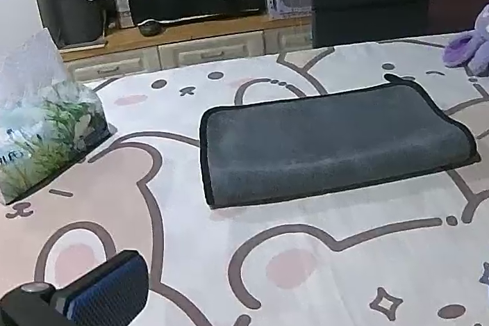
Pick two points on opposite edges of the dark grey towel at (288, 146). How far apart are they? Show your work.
Actual size: about 30.1 cm
Edges: (201, 163), (447, 117)
Apparent size = sqrt((447 - 201)^2 + (163 - 117)^2) = 250 px
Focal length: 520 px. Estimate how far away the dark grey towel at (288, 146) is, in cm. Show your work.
Distance = focal length * actual size / apparent size = 520 * 30.1 / 250 = 62.6 cm
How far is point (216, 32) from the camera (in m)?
2.303
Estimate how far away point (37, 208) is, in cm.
53.2
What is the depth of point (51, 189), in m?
0.557
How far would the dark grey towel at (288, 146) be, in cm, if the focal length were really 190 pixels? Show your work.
Distance = focal length * actual size / apparent size = 190 * 30.1 / 250 = 22.9 cm
